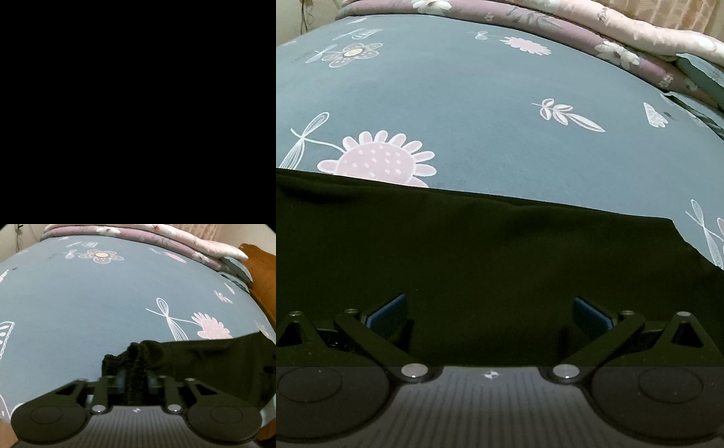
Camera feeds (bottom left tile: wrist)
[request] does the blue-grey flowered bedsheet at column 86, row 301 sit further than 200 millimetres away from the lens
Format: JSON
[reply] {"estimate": true}
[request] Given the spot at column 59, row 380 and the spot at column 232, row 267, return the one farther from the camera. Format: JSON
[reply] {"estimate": "spot at column 232, row 267"}
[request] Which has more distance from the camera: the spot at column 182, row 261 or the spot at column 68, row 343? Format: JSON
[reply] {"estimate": "spot at column 182, row 261"}
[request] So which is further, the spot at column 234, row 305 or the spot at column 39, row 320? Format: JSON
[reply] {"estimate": "spot at column 234, row 305"}
